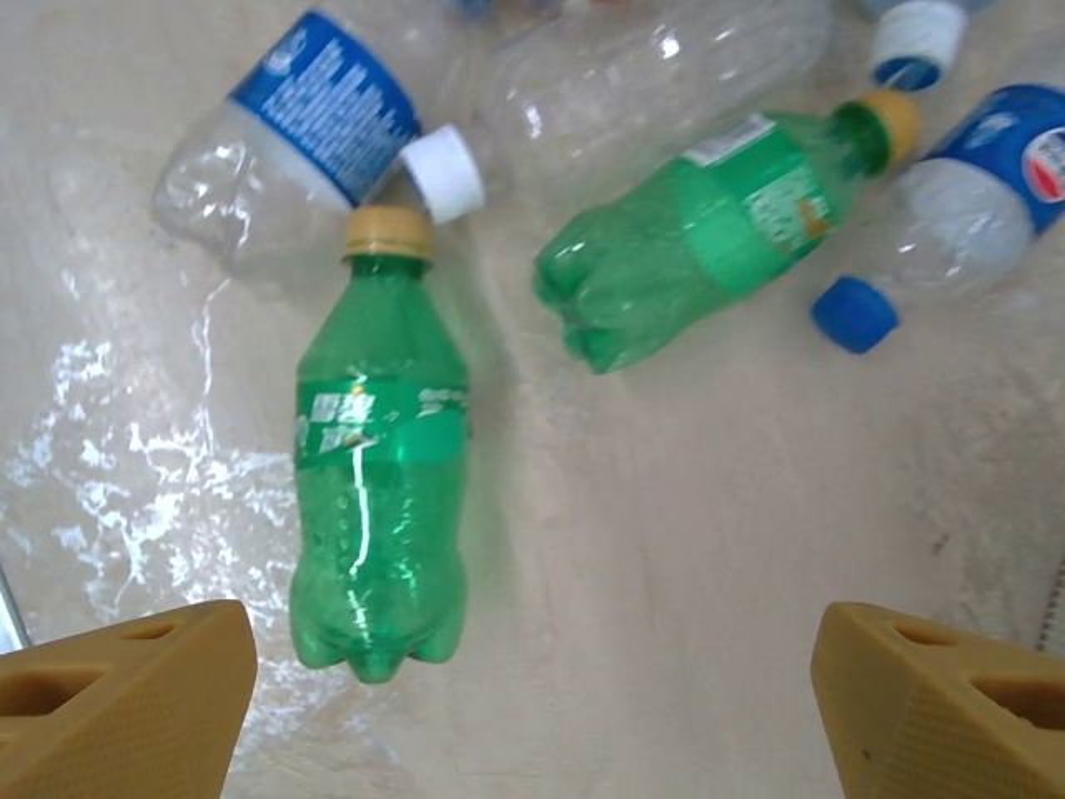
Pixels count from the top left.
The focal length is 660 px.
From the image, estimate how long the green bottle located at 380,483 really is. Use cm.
Judging from the image, the green bottle located at 380,483 is about 16.0cm long.
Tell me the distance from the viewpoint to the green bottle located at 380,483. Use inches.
The distance from the camera to the green bottle located at 380,483 is 8.3in.
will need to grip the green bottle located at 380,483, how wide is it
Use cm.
To fit around the green bottle located at 380,483, the fingers should spread 5.8cm.
